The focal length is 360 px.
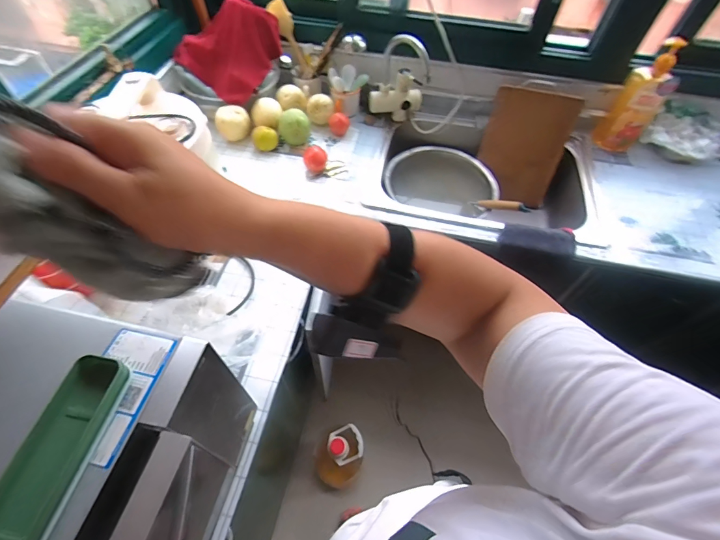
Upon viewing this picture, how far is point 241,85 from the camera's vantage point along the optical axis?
0.990m

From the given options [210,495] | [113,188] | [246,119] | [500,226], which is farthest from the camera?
[246,119]

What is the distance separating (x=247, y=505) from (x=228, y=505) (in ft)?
2.095

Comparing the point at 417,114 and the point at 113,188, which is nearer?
the point at 113,188

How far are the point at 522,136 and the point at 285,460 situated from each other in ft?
4.195

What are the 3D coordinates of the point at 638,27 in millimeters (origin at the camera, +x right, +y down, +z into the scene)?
(655, -570, 851)

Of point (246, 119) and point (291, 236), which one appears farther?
point (246, 119)

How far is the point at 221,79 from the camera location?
1006 mm

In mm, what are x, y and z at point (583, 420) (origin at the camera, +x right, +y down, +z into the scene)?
(123, 83, 199)

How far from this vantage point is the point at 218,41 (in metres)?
0.981

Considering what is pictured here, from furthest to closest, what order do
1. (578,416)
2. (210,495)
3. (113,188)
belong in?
(210,495)
(578,416)
(113,188)

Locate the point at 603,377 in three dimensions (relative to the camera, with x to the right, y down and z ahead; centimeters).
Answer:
(14.0, 6.2, 20.8)

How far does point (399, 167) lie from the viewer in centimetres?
118.0

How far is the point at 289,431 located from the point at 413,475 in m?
0.441

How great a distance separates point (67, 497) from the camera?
0.300 m

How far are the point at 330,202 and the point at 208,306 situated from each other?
1.249 feet

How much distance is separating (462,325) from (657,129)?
111.5 centimetres

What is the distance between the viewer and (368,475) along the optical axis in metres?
1.221

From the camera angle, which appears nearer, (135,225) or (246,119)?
(135,225)

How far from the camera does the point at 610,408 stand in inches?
7.57

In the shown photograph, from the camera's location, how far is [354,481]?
3.975 feet

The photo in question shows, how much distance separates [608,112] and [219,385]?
1.231m

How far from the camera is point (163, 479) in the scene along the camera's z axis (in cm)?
32.1
